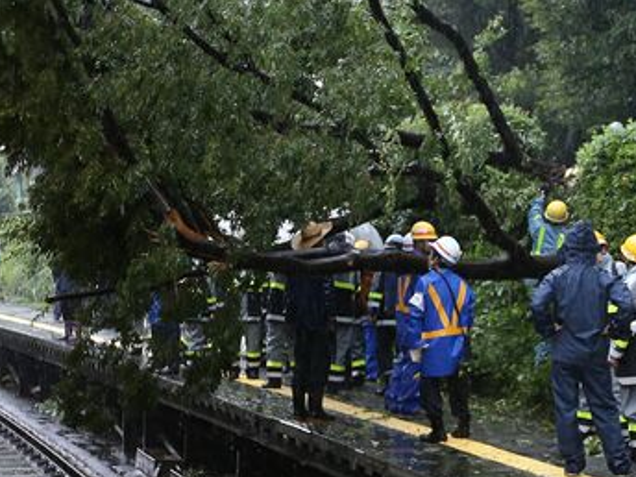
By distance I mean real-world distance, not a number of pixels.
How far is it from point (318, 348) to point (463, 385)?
1482 mm

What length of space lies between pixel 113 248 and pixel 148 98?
95.7 inches

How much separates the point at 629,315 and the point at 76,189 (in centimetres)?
440

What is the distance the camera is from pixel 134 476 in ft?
59.8

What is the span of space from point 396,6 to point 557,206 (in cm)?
232

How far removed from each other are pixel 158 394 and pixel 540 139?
5.23 m

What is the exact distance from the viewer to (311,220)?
40.6 ft

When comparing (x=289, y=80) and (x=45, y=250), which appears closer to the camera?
(x=289, y=80)

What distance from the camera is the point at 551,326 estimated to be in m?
10.5

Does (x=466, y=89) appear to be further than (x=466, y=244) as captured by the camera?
No

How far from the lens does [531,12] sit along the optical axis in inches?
1303

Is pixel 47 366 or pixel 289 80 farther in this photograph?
pixel 47 366

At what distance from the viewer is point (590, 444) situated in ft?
39.7

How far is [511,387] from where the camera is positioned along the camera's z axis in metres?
15.1

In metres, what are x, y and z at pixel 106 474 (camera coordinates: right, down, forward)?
(-2.34, 2.61, 18.46)

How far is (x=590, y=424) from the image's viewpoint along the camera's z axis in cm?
1156

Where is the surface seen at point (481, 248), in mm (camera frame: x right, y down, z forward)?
(1547, 96, 15836)

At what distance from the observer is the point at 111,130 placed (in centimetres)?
1237

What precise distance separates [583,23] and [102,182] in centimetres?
2121

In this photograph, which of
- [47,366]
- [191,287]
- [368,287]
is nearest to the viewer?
[191,287]

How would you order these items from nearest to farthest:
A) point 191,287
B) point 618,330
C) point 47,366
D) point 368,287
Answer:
point 618,330
point 191,287
point 368,287
point 47,366

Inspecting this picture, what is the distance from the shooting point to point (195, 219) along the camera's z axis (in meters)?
12.9

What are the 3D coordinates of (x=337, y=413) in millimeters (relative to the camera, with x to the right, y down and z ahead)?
(158, 1429, 13683)
